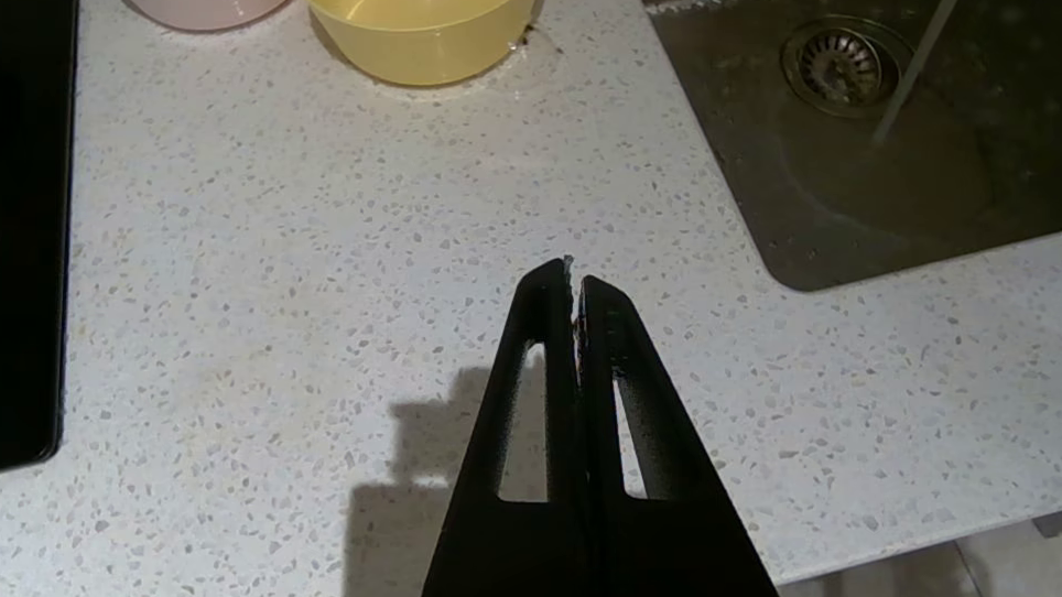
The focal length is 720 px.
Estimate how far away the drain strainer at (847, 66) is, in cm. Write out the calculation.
Real size ~ 10.3 cm
Opposite edges: (790, 37), (893, 89)
Apparent size = sqrt((893 - 790)**2 + (89 - 37)**2) = 115 px
Distance = focal length * real size / apparent size = 720 * 10.3 / 115 = 64.5 cm
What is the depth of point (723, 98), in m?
0.642
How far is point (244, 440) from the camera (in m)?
0.282
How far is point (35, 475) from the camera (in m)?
0.281
